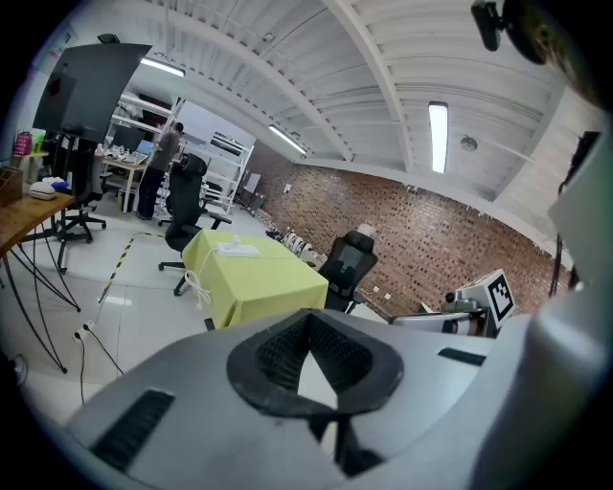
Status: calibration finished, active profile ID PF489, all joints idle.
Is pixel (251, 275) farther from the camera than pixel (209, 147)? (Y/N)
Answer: N.
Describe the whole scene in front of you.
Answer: You are looking across a room with a white beamed ceiling, bright ceiling lights and a pale, shiny floor. A table with a yellow-green cloth stands in the middle with black office chairs nearby, and a brick-patterned wall runs along the right. On the left, a person stands by a desk near some white shelves, and a large dark screen is closer to you.
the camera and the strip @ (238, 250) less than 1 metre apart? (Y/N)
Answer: Y.
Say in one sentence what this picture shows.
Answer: It is a wide-angle view of a bright indoor workspace with a cloth-covered table, black office chairs, a brick-patterned wall and a person standing in the background.
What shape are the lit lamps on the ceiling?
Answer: Long, narrow rectangles
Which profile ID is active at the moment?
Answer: The active profile ID is PF489.
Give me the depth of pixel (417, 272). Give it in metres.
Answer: 2.08
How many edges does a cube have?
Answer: Twelve edges
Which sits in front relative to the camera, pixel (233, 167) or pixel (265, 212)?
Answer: pixel (233, 167)
